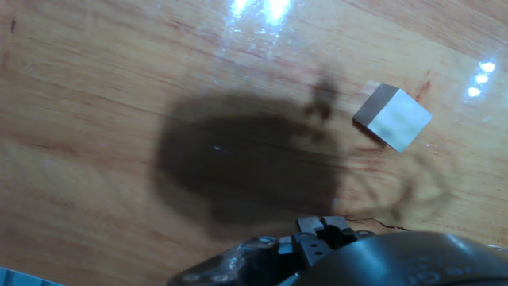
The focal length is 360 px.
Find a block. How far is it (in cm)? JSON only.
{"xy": [392, 115], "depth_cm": 36.6}
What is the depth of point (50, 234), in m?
0.436
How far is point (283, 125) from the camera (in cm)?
41.4
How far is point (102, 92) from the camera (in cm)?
39.7
